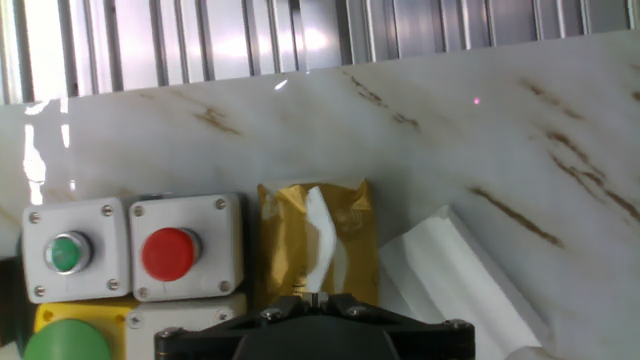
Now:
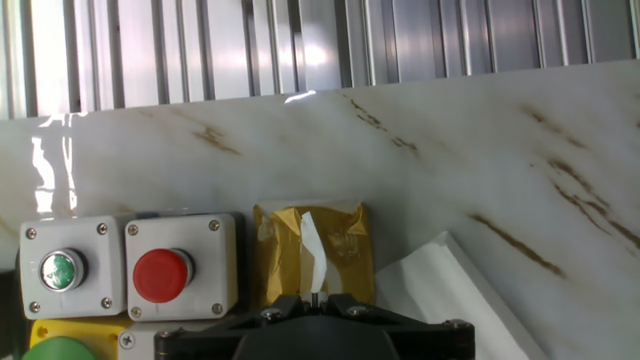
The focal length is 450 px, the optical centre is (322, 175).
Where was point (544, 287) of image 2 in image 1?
[544, 257]
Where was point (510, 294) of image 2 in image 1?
[511, 265]
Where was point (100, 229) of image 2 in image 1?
[105, 211]
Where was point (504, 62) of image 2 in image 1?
[502, 37]
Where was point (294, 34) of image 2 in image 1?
[293, 11]
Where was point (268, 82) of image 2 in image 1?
[268, 62]
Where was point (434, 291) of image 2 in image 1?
[437, 264]
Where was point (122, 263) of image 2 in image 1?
[128, 244]
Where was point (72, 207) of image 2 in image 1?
[71, 192]
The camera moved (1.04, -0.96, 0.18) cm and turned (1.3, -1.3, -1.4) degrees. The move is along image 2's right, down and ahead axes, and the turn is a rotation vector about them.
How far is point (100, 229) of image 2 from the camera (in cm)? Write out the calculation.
Match in image 1: (105, 211)
Lens distortion: small
Without the rotation = (105, 211) rotated by (-1.3, 1.3, 1.4) degrees = (116, 216)
Disparity in x = 116 − 100 = 16 px
Pixels from centre = 116 − 322 = -206 px
Depth = (focal length × move right − pixels from centre × move ahead) / disparity = (450 × 1.04 − (-206) × 0.18) / 16 = (468 − (-37.08)) / 16 = 505.08 / 16 = 31.6 cm
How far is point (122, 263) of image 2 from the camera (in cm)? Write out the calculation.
Match in image 1: (128, 244)
Lens distortion: small
Without the rotation = (128, 244) rotated by (-1.3, 1.3, 1.4) degrees = (138, 249)
Disparity in x = 138 − 122 = 16 px
Pixels from centre = 138 − 322 = -184 px
Depth = (focal length × move right − pixels from centre × move ahead) / disparity = (450 × 1.04 − (-184) × 0.18) / 16 = (468 − (-33.12)) / 16 = 501.12 / 16 = 31.3 cm
